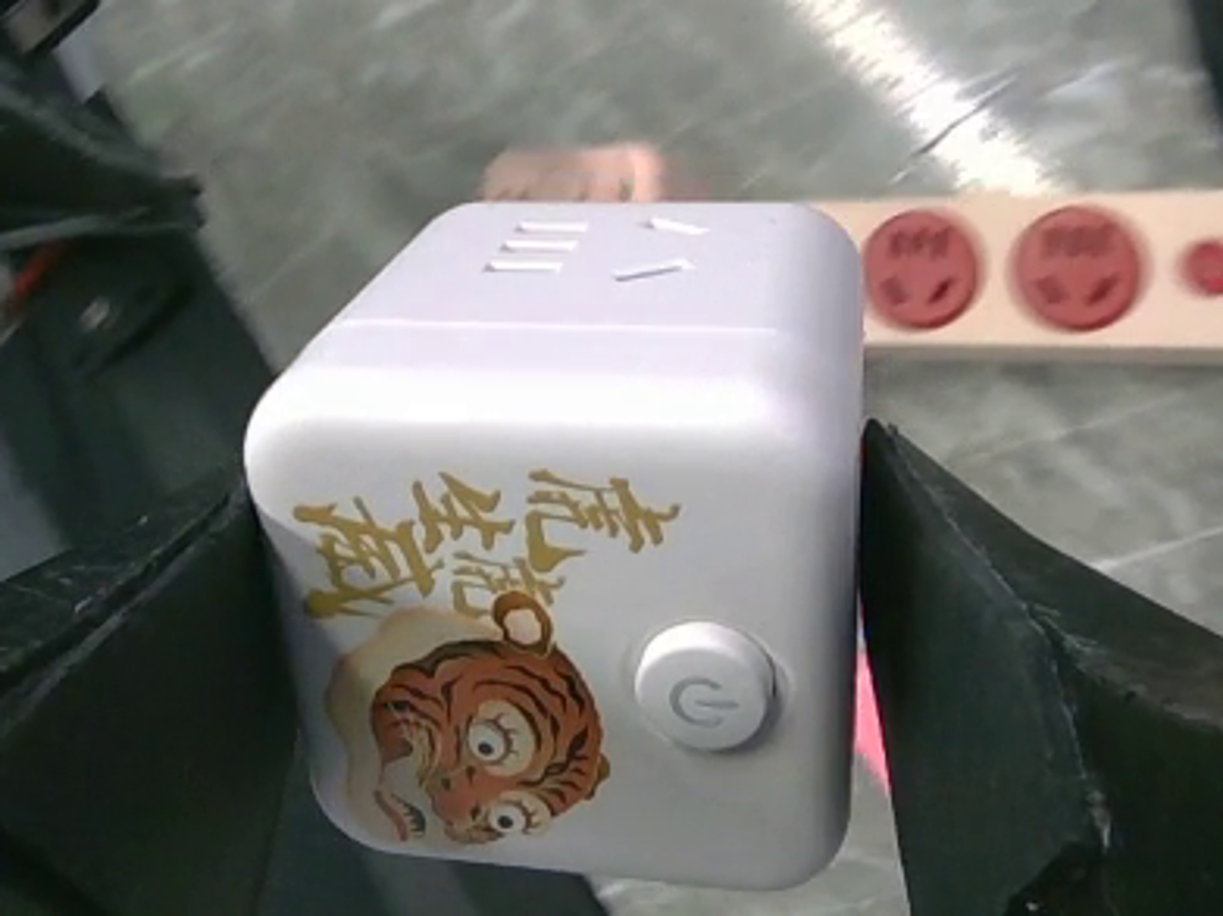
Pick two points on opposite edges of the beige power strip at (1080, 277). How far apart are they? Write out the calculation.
True size: about 4.7 cm
Opposite edges: (1080, 195), (1080, 357)
Size in the image = 357 - 195 = 162 px
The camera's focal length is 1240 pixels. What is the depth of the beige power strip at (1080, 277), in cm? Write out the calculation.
Depth = focal length * true size / size in the image = 1240 * 4.7 / 162 = 36.0 cm
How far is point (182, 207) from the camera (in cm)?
22.5
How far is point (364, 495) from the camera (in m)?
0.112
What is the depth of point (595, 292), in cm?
12.8
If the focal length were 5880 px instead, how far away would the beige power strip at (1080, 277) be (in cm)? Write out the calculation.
Depth = focal length * true size / size in the image = 5880 * 4.7 / 162 = 170.6 cm
